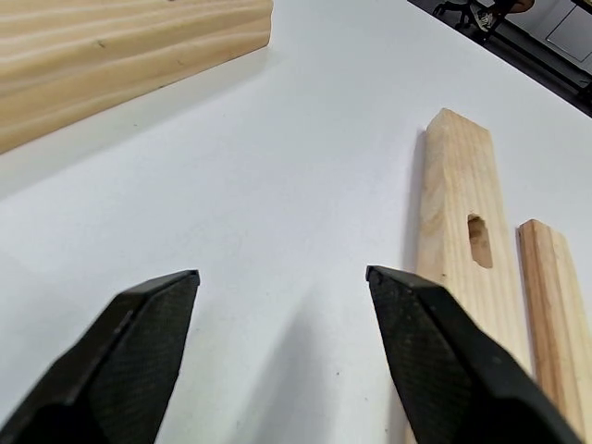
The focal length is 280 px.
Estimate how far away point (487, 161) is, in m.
0.199
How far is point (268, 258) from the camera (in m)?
0.140
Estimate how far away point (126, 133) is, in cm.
15.5
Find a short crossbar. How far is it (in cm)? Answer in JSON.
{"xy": [555, 306], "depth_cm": 15.7}
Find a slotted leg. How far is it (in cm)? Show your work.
Location: (462, 240)
Edges: (416, 250), (512, 237)
Apparent size = √((512 - 416)² + (250 - 237)²) = 97 px
True size ≈ 5.7 cm
Distance = focal length × true size / apparent size = 280 × 5.7 / 97 = 16.5 cm
